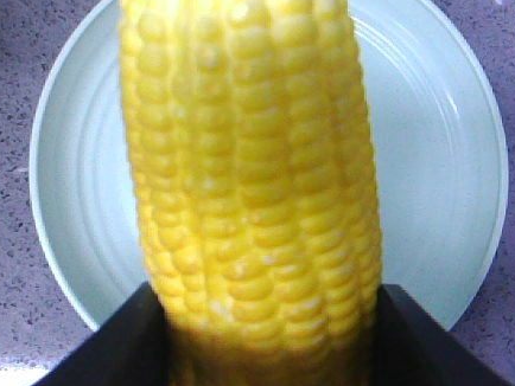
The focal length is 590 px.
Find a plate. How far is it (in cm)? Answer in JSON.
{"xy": [436, 118], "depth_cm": 26.5}
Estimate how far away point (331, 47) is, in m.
0.092
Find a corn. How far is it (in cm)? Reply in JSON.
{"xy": [252, 154], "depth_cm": 9.2}
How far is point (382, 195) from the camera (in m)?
0.269
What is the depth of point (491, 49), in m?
0.293
